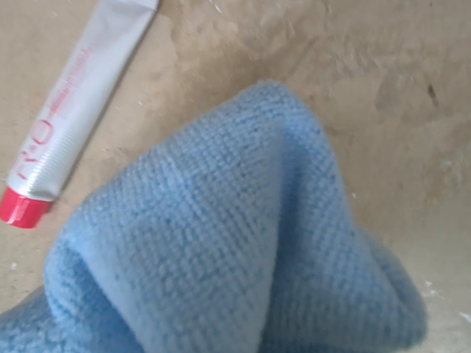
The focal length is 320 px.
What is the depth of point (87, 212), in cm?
8.5
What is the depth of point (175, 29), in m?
0.209
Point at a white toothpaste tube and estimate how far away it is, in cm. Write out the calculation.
Pixel: (126, 10)
Endpoints: (50, 93), (98, 118)
Size in pixels = √((98 − 50)² + (118 − 93)²) = 54 px
True size ≈ 3.5 cm
Distance from the camera = focal length × true size ÷ size in pixels = 320 × 3.5 ÷ 54 = 20.7 cm
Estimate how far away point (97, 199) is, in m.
0.085
